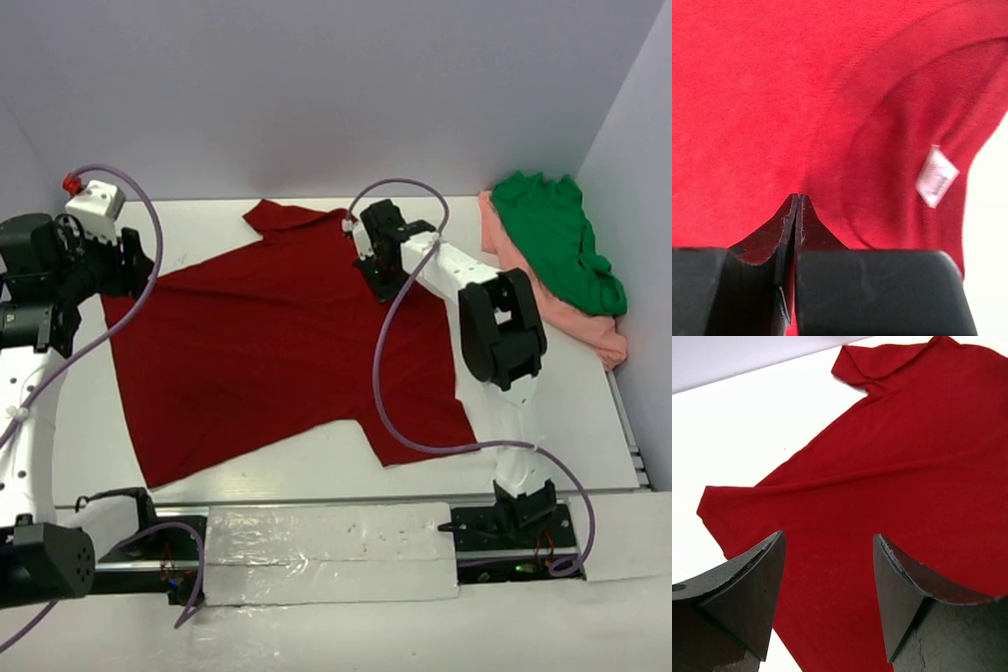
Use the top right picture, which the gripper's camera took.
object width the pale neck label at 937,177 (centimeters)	1.7
